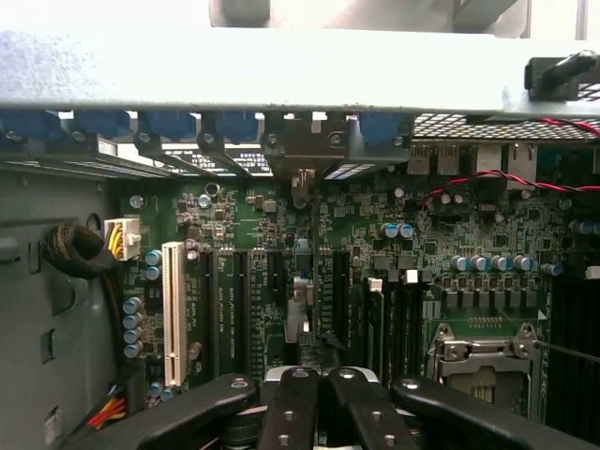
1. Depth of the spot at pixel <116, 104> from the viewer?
0.078 m
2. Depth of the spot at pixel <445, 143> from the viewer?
0.203 m
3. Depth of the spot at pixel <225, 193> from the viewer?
0.227 m
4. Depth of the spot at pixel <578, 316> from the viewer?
0.238 m
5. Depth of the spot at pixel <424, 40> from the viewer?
0.077 m
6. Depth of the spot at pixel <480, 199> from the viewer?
0.231 m
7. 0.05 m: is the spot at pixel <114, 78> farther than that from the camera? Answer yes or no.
yes
